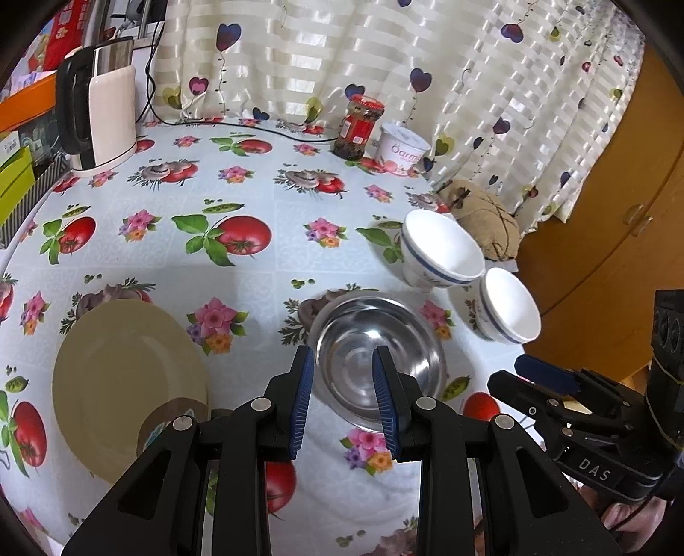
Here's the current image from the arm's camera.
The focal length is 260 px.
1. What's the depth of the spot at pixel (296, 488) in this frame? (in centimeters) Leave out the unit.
16.0
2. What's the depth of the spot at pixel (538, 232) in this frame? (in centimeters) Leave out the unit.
81.5
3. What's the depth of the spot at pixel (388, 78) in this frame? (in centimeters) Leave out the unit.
46.5
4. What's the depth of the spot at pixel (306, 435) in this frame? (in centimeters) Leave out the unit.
18.9
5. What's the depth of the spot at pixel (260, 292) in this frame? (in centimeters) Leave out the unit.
25.5
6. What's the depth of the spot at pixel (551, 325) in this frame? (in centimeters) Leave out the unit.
77.3
